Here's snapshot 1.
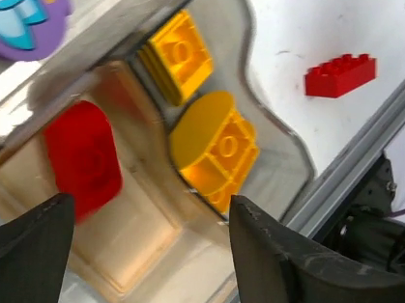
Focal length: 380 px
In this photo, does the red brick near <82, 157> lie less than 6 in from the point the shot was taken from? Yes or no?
No
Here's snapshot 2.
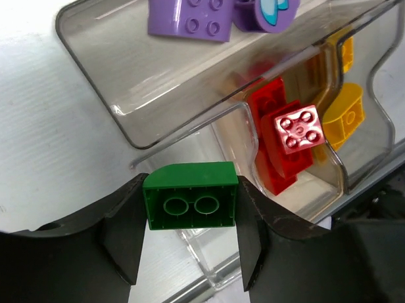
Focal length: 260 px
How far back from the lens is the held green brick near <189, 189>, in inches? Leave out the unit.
5.4
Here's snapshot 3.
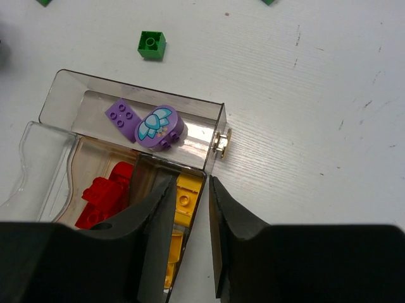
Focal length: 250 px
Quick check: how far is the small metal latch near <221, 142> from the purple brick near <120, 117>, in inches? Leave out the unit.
5.8
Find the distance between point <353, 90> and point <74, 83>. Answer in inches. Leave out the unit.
15.1
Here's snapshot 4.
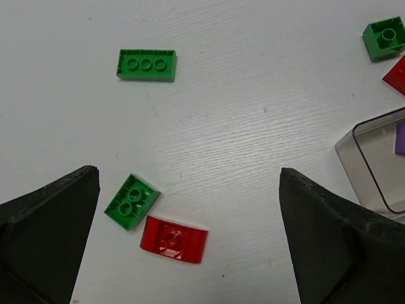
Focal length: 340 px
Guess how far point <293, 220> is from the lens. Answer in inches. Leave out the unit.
5.0
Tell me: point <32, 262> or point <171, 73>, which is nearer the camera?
point <32, 262>
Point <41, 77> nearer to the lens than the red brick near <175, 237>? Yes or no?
No
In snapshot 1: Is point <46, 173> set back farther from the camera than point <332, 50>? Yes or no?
No
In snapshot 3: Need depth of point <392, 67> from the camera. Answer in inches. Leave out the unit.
12.6
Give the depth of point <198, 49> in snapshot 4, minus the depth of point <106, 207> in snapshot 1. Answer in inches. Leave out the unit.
5.1
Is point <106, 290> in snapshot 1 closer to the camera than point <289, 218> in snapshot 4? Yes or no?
No
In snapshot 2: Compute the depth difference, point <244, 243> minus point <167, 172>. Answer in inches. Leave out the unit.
-1.1
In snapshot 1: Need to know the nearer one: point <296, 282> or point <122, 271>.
point <296, 282>
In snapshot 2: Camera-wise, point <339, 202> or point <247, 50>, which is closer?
point <247, 50>
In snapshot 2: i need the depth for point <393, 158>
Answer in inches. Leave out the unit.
16.7
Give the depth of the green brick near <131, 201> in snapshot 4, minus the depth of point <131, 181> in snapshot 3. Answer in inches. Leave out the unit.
2.5
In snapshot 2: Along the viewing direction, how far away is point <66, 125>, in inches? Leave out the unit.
7.0
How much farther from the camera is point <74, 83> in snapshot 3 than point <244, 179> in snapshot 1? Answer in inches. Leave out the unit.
2.0
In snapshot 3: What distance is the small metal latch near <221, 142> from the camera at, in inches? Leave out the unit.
11.7
